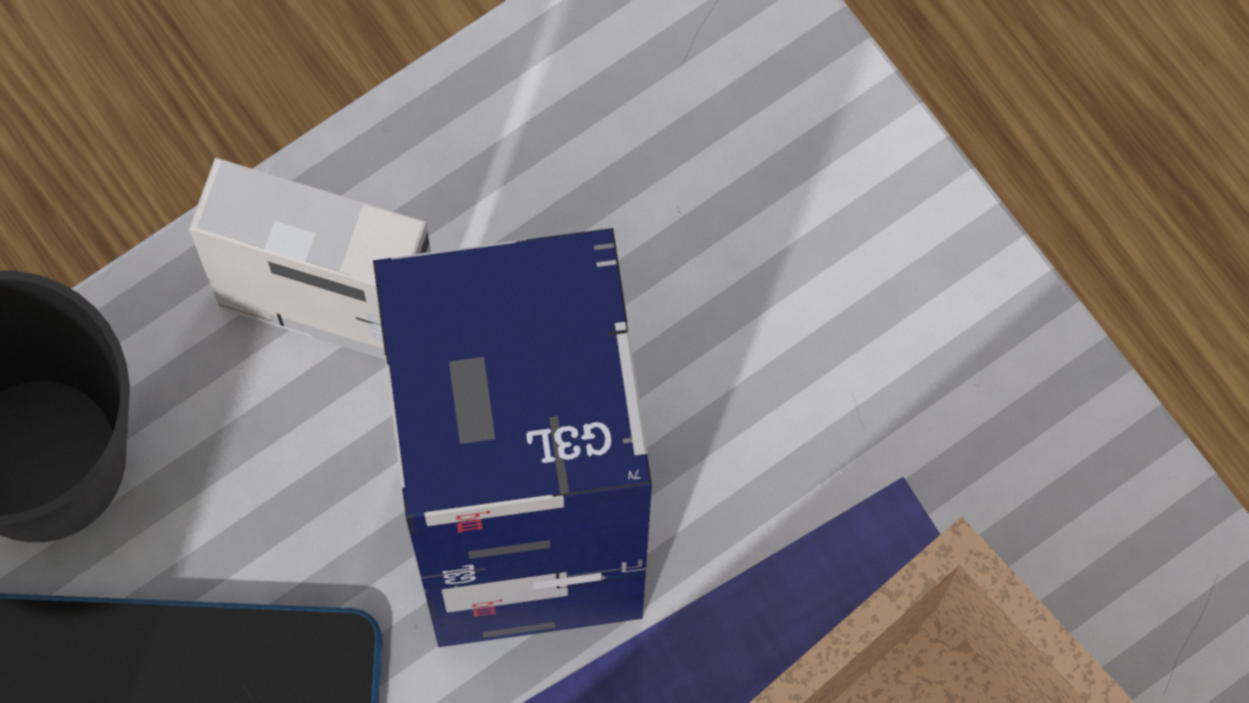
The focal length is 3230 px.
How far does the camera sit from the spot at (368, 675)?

roughly 1069 mm

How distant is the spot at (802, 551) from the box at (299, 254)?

roughly 202 mm

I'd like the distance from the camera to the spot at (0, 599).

roughly 1075 mm

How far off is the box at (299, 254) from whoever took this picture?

roughly 1025 mm

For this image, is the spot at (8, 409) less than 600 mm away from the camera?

no

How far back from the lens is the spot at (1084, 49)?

roughly 2017 mm

